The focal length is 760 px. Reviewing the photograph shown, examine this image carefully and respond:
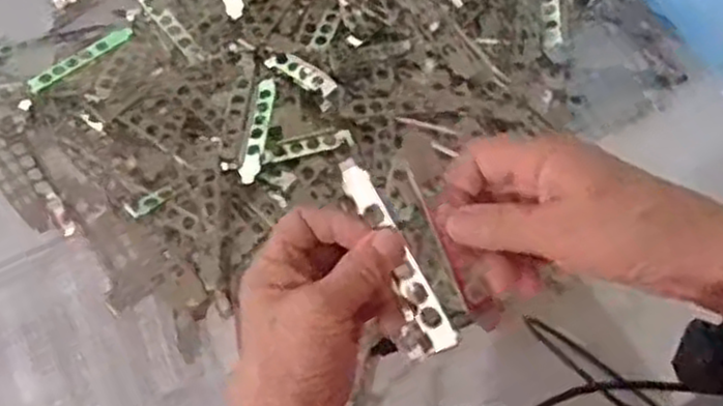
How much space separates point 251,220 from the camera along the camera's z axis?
26.09 inches

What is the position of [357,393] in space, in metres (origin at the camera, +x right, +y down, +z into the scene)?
(-0.004, 0.163, 0.655)

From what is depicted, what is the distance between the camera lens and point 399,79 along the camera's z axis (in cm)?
74.3

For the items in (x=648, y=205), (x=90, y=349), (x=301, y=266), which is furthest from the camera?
(x=90, y=349)

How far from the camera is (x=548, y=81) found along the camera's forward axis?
0.792m

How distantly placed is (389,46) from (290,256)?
38.3cm

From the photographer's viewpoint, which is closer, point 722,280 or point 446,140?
point 722,280

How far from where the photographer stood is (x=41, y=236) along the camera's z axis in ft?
2.161

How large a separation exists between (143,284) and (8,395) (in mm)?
142

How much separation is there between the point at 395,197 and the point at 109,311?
276 mm

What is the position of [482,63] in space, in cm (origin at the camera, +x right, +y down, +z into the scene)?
(11.8, -13.9, 76.6)

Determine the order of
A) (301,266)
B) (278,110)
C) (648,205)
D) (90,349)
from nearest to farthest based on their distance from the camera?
(648,205) → (301,266) → (90,349) → (278,110)

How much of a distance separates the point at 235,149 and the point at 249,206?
0.182 feet

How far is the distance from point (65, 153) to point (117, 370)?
0.208m

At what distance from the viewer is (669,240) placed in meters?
0.363

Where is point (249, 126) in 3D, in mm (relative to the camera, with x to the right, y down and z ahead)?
(-105, -71, 696)

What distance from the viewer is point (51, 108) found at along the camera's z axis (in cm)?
69.4

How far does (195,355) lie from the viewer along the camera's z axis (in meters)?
0.644

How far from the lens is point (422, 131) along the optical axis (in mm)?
736

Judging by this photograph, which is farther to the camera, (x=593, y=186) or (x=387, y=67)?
(x=387, y=67)

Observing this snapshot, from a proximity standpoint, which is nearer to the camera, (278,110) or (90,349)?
(90,349)

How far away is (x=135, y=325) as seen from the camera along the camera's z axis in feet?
2.114

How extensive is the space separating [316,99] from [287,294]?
0.358m
